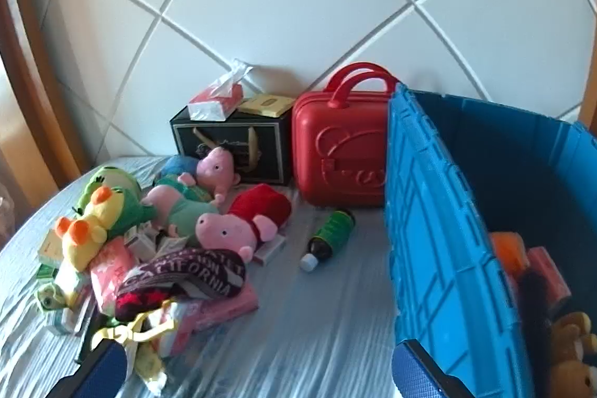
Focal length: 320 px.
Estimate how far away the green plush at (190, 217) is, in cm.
63.2
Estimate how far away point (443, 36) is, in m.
0.49
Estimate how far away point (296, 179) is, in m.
0.70
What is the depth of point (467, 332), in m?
0.17
